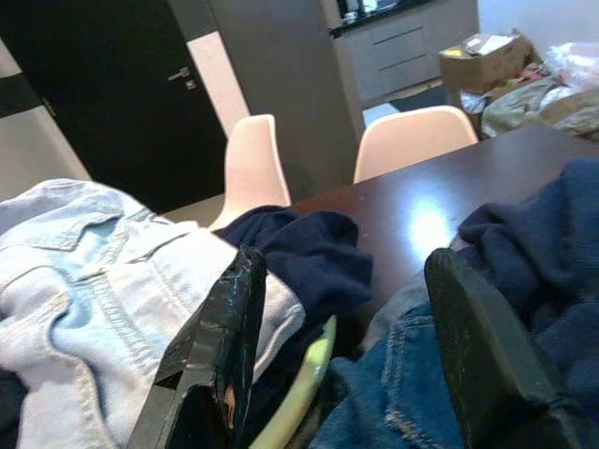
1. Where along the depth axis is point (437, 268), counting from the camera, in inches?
4 inches
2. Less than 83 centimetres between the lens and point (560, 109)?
Nope
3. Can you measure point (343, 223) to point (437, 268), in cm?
25 centimetres
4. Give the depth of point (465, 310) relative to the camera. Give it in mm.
80 millimetres
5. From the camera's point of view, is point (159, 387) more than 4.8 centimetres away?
Yep
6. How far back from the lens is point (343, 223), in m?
0.35 metres
